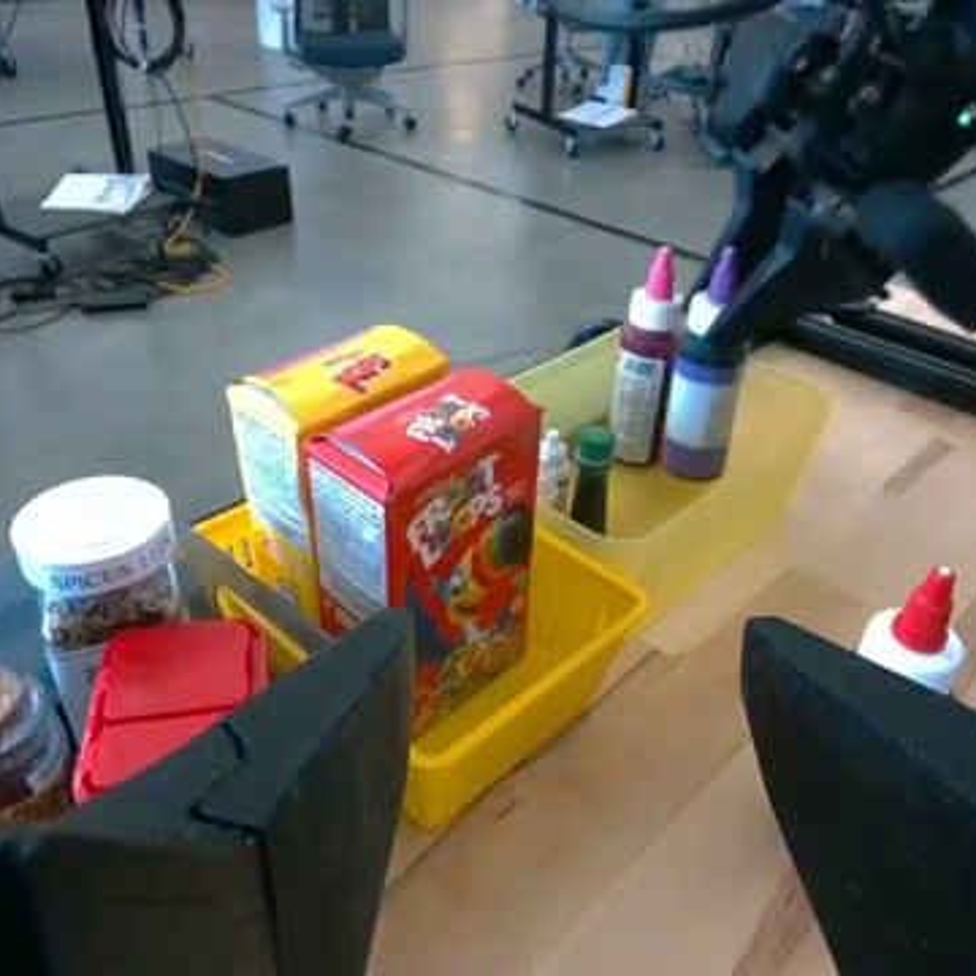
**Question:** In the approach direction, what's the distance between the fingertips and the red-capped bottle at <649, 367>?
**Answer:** roughly 36.3 cm

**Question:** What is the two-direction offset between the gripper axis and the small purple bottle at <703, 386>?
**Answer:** right: 8.9 cm, then down: 4.2 cm

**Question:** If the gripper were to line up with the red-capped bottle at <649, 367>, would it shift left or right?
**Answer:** right

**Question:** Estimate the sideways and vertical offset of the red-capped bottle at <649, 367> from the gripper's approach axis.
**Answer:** right: 6.7 cm, then down: 3.9 cm

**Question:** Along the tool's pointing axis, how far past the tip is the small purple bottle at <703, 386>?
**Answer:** roughly 33.1 cm

